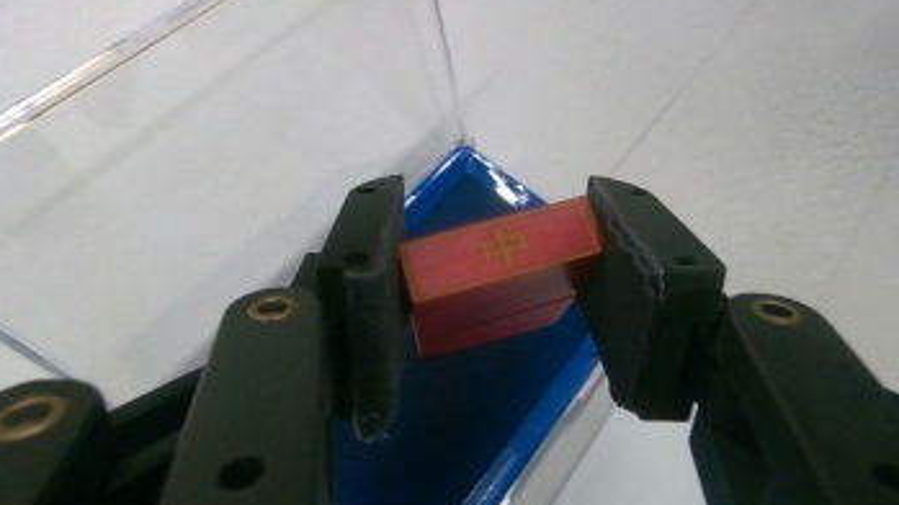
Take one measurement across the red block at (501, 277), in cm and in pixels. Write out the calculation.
True size: about 3.5 cm
Edges: (414, 301), (601, 250)
Apparent size = sqrt((601 - 414)^2 + (301 - 250)^2) = 194 px
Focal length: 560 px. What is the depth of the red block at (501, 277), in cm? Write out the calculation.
Depth = focal length * true size / apparent size = 560 * 3.5 / 194 = 10.1 cm
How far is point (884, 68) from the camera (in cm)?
27.0
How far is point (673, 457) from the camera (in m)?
0.18
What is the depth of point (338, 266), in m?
0.08
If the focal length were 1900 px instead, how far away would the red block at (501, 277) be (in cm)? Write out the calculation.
Depth = focal length * true size / apparent size = 1900 * 3.5 / 194 = 34.3 cm
